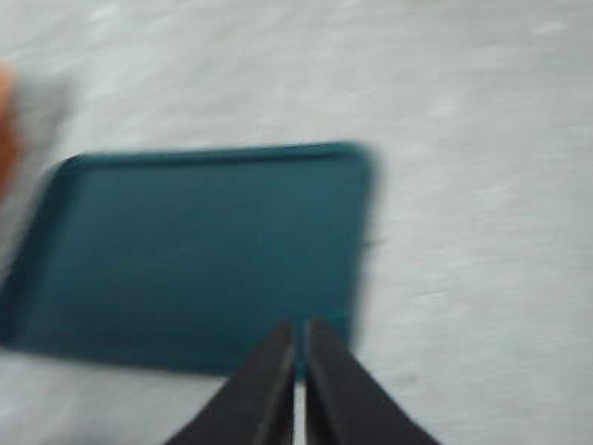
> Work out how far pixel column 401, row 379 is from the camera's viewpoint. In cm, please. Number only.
36
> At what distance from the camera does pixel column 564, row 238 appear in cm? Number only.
36
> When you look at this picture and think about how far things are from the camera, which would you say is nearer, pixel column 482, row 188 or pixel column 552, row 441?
pixel column 552, row 441
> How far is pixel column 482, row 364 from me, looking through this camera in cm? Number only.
35
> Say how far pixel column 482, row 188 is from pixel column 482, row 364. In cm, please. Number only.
11
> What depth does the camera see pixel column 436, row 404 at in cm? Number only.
34
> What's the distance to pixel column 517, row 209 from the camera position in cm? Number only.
38
